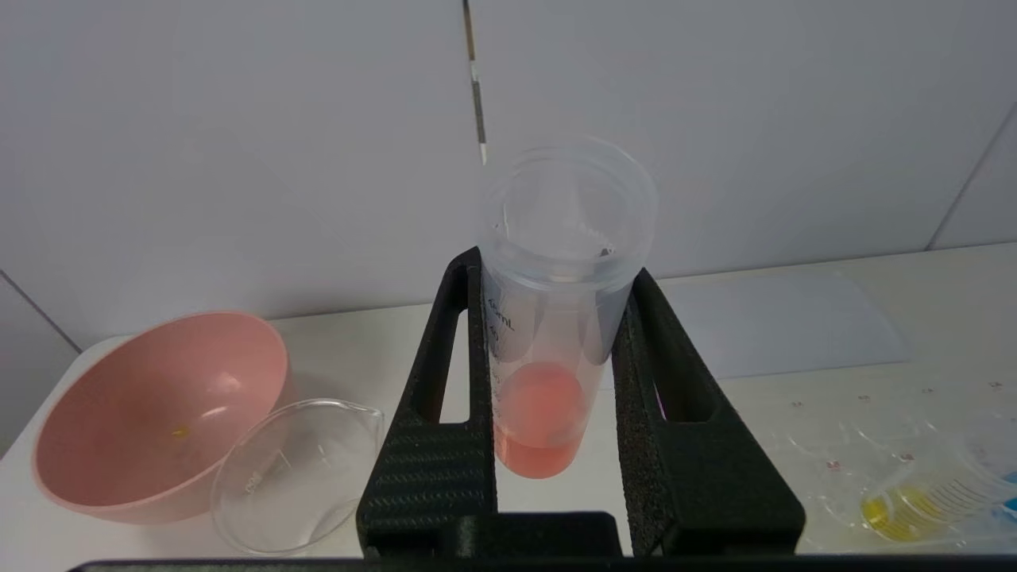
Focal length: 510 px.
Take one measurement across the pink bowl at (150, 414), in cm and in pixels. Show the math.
Physical span ≈ 14.8 cm
Edge pixels: (92, 515), (224, 312)
Span in pixels = √((224 − 92)² + (515 − 312)²) = 242 px
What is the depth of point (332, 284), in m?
0.456
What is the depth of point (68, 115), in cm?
33.7
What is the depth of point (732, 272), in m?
0.471
